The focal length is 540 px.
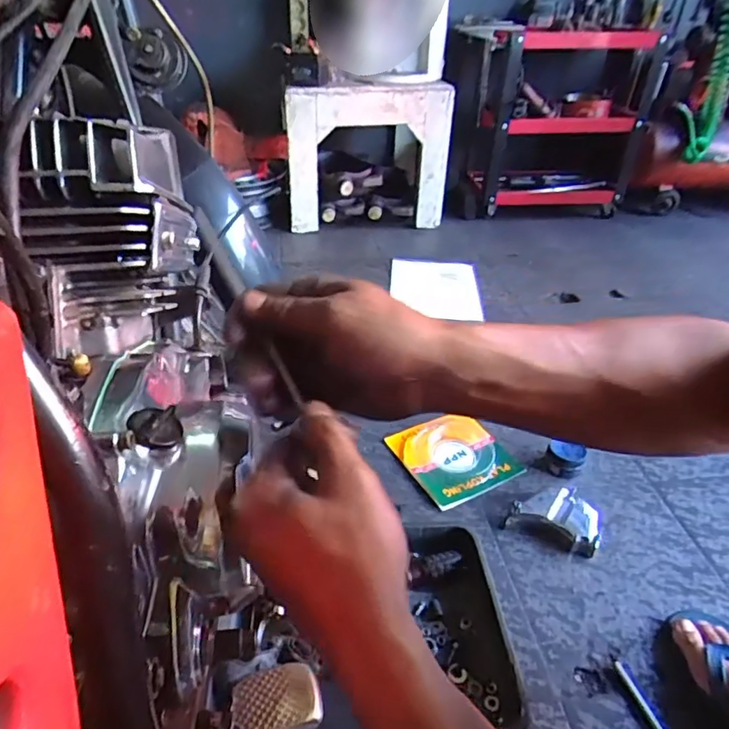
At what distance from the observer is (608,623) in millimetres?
717

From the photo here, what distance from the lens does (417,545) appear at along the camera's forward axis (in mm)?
760

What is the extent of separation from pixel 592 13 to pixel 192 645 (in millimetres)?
1941

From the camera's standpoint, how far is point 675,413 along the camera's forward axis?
355 mm

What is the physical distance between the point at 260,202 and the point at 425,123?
54.2 centimetres

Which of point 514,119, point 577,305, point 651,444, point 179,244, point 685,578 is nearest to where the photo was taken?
point 651,444

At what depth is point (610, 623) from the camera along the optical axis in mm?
718

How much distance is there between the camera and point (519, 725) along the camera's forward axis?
0.578 metres

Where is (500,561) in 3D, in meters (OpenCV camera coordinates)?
(0.193, 0.281, 0.777)

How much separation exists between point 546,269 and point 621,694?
106.6 centimetres

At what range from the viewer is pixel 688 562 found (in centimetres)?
79.4

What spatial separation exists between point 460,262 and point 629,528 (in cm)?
84.3

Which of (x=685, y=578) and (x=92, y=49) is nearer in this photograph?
(x=92, y=49)

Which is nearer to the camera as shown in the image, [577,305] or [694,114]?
[577,305]

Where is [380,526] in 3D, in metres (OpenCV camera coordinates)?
(0.007, 0.075, 0.251)

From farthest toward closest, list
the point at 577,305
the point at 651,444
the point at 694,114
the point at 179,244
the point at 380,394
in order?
1. the point at 694,114
2. the point at 577,305
3. the point at 179,244
4. the point at 651,444
5. the point at 380,394

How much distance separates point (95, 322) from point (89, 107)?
39.5cm

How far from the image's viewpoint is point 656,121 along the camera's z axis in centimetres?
167.2

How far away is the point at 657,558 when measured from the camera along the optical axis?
0.796 meters

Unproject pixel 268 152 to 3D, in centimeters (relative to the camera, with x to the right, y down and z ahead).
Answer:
(-28.6, -62.9, 156.6)

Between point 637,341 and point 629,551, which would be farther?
point 629,551

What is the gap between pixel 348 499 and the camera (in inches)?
10.00

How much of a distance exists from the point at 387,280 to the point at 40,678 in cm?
138.9
